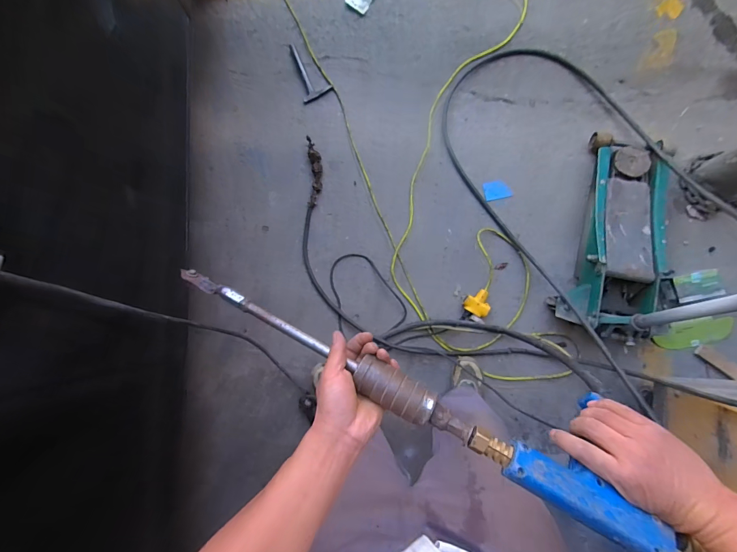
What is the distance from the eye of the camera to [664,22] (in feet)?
3.777

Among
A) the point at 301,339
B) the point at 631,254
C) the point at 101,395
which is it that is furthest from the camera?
the point at 631,254

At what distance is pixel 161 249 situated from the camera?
0.901 meters

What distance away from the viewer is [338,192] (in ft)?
4.035

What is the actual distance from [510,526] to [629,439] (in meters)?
0.233

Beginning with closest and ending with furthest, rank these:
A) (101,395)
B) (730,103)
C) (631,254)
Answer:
(101,395)
(631,254)
(730,103)

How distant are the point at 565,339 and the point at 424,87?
103.4 centimetres

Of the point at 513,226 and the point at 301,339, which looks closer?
the point at 301,339

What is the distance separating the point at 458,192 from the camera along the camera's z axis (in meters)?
1.181

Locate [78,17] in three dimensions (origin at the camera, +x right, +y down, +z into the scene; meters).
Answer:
(-0.877, -0.781, 1.019)

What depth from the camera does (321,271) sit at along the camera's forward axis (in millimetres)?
1222

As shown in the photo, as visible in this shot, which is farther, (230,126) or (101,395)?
(230,126)

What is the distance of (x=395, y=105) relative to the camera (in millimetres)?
1273

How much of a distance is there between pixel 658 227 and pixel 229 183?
1.441 m

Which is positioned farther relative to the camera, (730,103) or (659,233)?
(730,103)

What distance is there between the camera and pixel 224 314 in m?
1.216

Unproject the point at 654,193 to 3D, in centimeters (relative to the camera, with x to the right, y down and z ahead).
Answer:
(89.6, -25.8, 105.5)

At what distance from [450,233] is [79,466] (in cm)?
113.4

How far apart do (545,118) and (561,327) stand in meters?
0.744

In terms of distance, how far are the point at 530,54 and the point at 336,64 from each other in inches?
28.24

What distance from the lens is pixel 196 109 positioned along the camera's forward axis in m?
1.286

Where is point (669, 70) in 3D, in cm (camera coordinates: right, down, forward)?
(103.8, -70.8, 116.2)

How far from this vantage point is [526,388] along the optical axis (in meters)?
1.127
